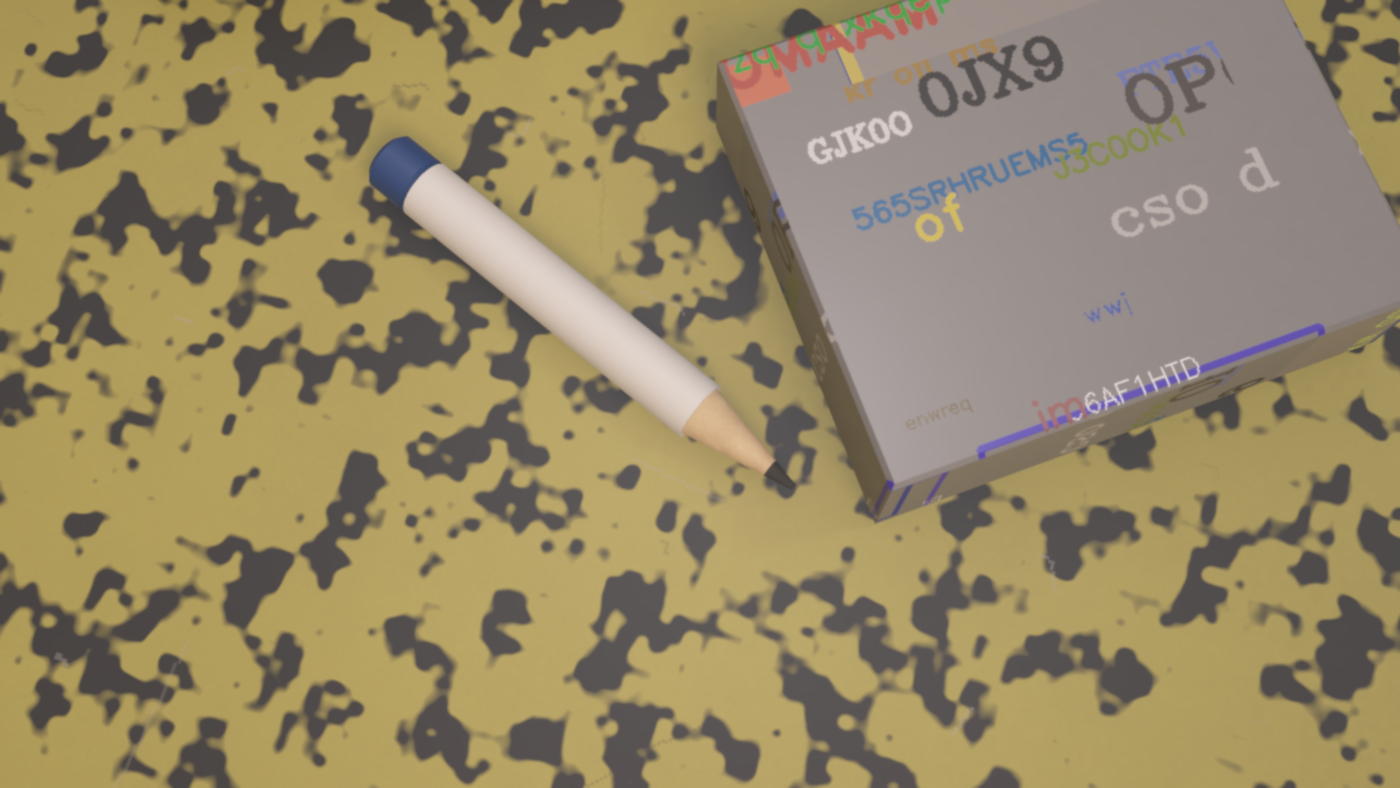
camera-to-pen @ (566, 303) distance = 27 cm
viewer distance to point (985, 410) = 25 cm
point (303, 590) distance from viewpoint = 27 cm
point (866, 502) observed depth = 27 cm
lens-to-point (1178, 603) distance = 27 cm
d(point (866, 502), the pen @ (566, 303)) = 6 cm
d(point (811, 256), point (985, 410)) = 4 cm
